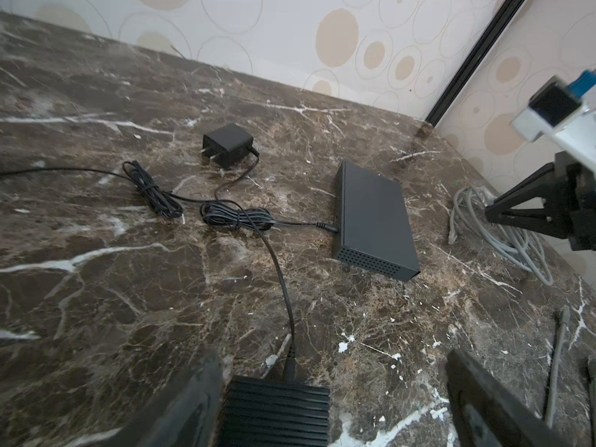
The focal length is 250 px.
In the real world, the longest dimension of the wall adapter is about 2.4 in.
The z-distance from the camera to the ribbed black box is 6.0 in.
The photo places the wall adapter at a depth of 11.3 in.
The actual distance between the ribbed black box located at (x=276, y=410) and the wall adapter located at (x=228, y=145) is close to 9.8 in.
